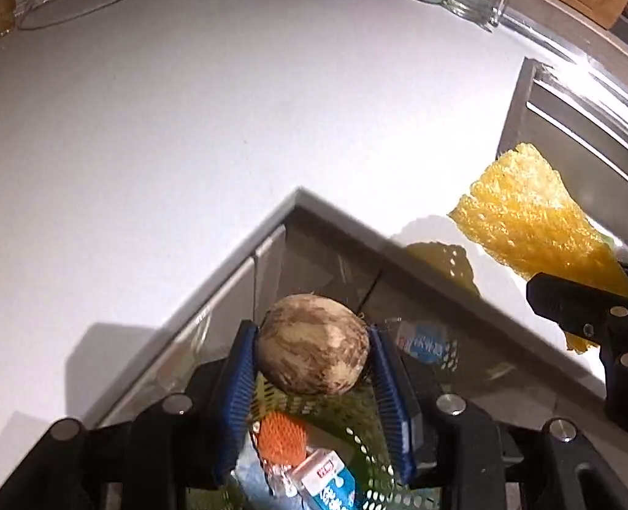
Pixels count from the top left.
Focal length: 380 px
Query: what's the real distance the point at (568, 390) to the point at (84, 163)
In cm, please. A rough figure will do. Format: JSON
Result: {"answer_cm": 38}
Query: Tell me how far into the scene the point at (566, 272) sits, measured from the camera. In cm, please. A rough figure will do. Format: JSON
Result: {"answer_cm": 13}
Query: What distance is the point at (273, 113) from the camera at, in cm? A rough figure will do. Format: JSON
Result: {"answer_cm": 27}
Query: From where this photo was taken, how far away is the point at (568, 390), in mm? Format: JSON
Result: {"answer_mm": 216}
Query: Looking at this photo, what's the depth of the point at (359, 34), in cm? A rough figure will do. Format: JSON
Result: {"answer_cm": 38}
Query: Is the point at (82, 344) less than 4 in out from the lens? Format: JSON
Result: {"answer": false}
